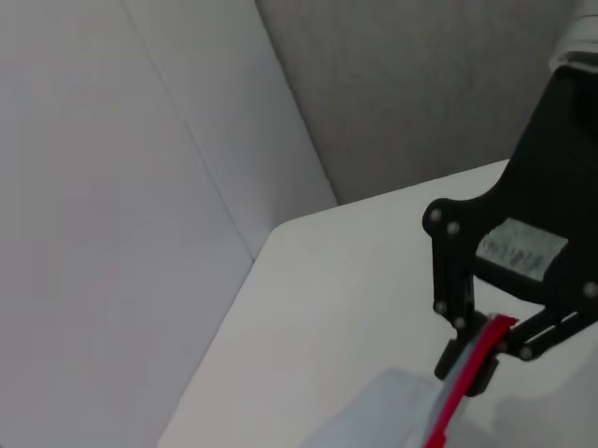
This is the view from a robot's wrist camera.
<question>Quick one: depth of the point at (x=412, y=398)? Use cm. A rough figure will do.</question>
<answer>Around 42 centimetres</answer>
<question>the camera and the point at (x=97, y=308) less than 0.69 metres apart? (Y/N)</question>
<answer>Y</answer>
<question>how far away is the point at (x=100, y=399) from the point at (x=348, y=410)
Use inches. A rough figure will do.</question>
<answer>Around 8 inches</answer>
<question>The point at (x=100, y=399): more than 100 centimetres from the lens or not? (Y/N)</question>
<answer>N</answer>
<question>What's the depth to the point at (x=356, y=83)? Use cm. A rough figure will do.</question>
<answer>Around 94 centimetres</answer>
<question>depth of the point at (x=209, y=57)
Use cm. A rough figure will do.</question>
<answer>Around 74 centimetres</answer>
